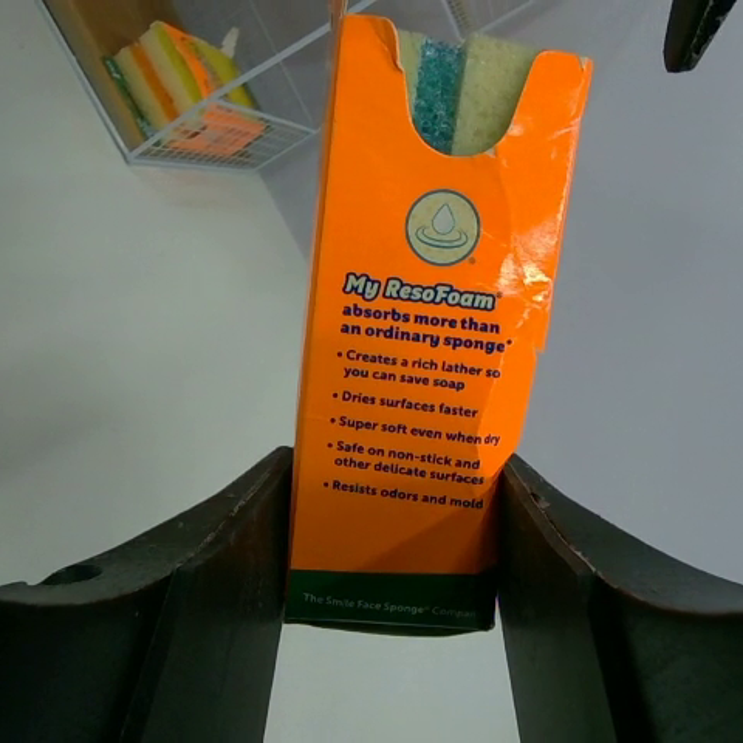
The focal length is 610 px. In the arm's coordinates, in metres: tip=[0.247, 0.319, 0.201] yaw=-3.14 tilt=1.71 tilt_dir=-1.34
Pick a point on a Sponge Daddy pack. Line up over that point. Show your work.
Sponge Daddy pack: at (438, 246)
Where the gripper would land: left of the image
Error right in the image ≈ -0.044 m (measured in the arm's xy plane; from this camera angle, the point appears right of the landing spot)
Error up in the image ≈ -0.004 m
Image right, in the arm's axes = (cos(yaw), sin(yaw)) = (cos(-3.14), sin(-3.14)) = (-1.000, -0.002)
Image up, in the arm's axes = (-sin(yaw), cos(yaw)) = (0.002, -1.000)
Move = error right × image right + error up × image up = -0.044 × (-1.000, -0.002) + (-0.004) × (0.002, -1.000) = (0.044, 0.004) m
Goal = tip + move = (0.247, 0.319) + (0.044, 0.004) = (0.291, 0.323) m
Distance to move = √(0.044² + 0.004²) = 0.044 m
Lined up before the move (within 0.02 m)? 0.044 ≥ 0.02, so no
